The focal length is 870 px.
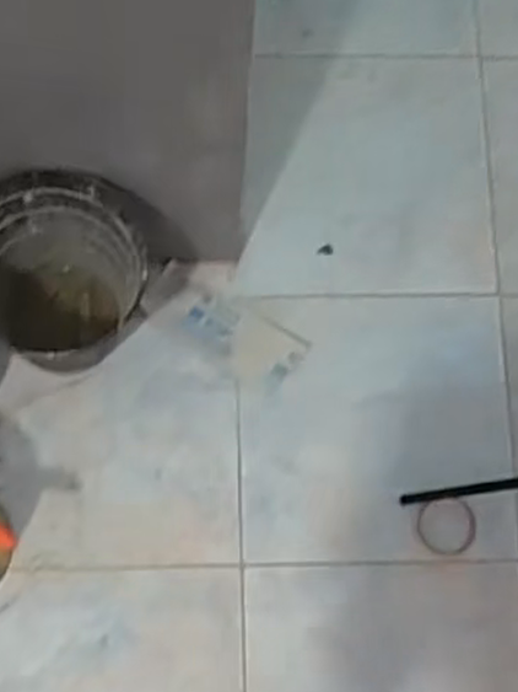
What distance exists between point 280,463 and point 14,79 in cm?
59.9

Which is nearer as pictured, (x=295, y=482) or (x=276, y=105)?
(x=295, y=482)

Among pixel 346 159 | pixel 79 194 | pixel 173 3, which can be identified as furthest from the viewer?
pixel 346 159

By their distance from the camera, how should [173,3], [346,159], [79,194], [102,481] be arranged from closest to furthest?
[173,3], [79,194], [102,481], [346,159]

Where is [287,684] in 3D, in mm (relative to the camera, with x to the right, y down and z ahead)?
(41, 468, 1155)

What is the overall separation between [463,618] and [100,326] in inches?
26.33

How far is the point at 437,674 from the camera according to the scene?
1.17 meters

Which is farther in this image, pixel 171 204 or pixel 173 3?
pixel 171 204

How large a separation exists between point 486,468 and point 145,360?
52.4cm

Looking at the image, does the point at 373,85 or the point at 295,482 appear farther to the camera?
the point at 373,85

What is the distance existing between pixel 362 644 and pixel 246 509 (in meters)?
0.25

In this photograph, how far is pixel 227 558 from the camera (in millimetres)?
1194

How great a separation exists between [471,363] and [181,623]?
577 mm

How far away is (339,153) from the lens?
1.41 meters

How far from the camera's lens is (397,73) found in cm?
146.4

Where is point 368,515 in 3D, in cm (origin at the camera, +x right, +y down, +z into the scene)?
(15.8, 24.4, 123.1)

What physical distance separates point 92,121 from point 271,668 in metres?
0.74

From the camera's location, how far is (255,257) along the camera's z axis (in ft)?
4.39

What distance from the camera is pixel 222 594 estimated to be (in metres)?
1.18

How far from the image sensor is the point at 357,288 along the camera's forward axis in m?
1.33

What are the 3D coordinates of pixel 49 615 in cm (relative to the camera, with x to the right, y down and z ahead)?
(-29.0, 37.1, 115.7)

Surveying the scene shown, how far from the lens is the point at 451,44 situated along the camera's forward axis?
1.48m

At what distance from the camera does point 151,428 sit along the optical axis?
49.84 inches
